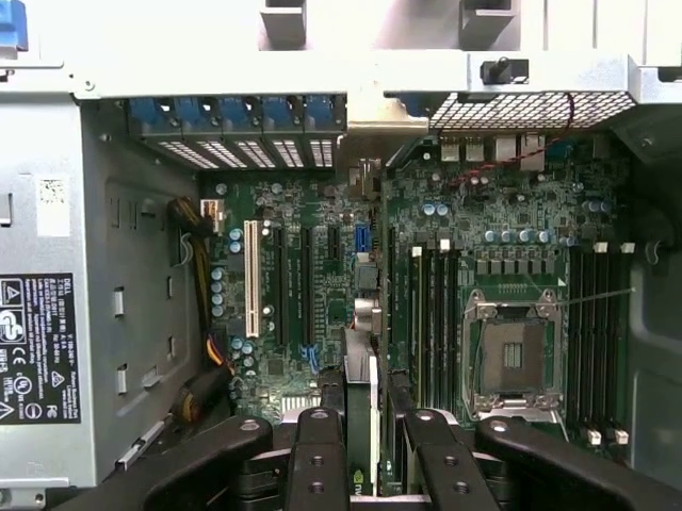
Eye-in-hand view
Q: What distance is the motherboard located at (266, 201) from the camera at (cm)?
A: 31.6 cm
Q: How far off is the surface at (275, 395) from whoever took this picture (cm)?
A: 32.0 cm
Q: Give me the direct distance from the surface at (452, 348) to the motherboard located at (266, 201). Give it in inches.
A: 7.1 in
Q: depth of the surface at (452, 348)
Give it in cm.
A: 31.9 cm
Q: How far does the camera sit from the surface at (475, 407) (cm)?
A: 32.0 cm
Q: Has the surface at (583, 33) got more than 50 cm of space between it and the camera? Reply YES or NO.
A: NO
